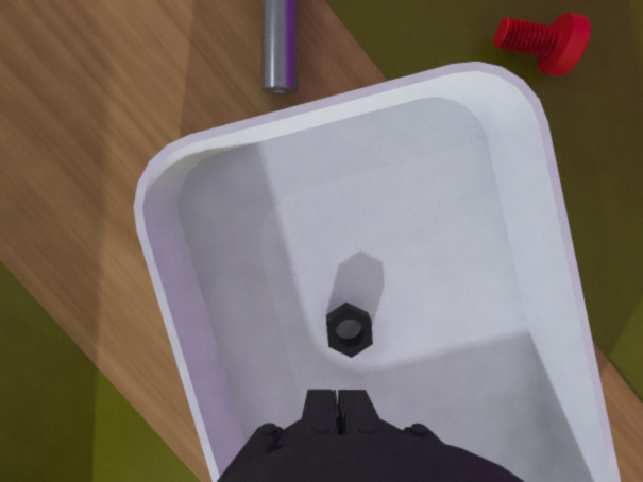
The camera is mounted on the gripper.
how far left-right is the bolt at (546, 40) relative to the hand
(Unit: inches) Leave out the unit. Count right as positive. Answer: 4.6
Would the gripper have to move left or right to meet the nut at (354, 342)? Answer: right
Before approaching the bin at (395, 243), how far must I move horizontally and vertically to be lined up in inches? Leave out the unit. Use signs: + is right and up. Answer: (1.7, 1.7)
